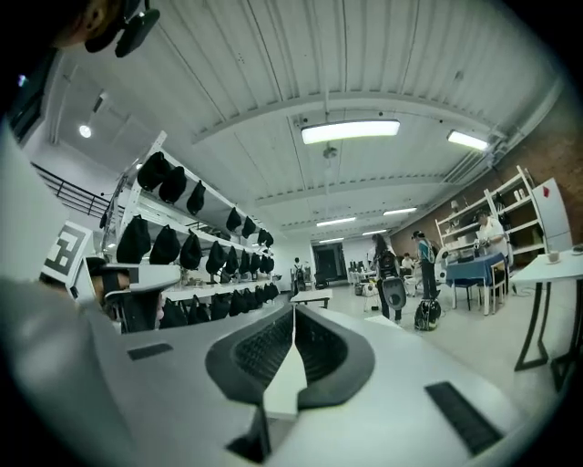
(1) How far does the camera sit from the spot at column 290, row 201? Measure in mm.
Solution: 3093 mm.
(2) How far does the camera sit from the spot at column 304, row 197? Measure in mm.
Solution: 3017 mm.
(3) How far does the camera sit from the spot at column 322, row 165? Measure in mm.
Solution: 2330 mm.
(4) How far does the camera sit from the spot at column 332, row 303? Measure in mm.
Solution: 3847 mm.
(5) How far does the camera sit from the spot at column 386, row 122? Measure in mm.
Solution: 1113 mm.
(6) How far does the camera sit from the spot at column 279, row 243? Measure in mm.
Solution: 5103 mm.
